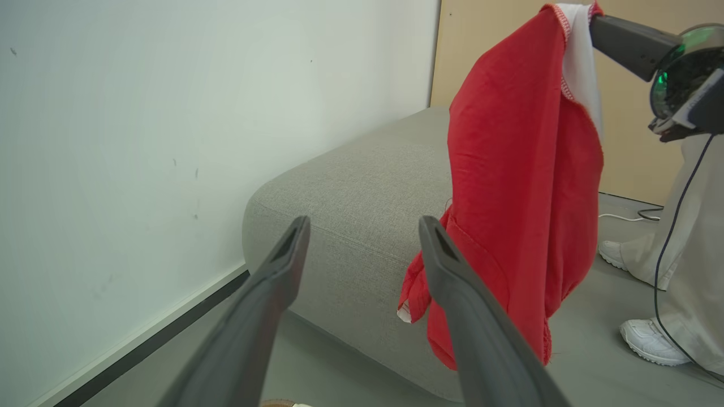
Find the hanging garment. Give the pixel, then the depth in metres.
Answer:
(520,169), 0.215 metres

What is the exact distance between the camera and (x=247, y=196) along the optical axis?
0.68 meters

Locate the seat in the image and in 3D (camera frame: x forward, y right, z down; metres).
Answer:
(350,209), at (0.469, -0.023, -0.013)

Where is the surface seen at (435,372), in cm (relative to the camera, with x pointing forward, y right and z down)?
(41.0, 11.0, 23.8)

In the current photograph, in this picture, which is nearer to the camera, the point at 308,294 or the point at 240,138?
the point at 308,294

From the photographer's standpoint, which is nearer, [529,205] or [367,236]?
[529,205]

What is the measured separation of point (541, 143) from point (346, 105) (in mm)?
790

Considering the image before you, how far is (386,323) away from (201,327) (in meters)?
0.47

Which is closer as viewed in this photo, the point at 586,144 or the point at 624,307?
the point at 586,144

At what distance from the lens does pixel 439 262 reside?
9.0cm

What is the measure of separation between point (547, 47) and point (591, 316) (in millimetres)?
778

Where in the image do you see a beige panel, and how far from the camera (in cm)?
(622, 113), 112.6 cm

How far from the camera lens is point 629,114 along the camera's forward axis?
1116 millimetres

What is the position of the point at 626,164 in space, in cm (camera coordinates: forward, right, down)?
(119.3, 120.5, -24.0)

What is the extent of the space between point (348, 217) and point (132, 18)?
465 millimetres

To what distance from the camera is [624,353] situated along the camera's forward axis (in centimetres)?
59.3

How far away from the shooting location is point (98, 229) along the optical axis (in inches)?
17.28

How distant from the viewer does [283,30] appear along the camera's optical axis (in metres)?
0.63

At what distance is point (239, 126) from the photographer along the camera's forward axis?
61.1 cm

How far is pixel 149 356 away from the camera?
0.56m
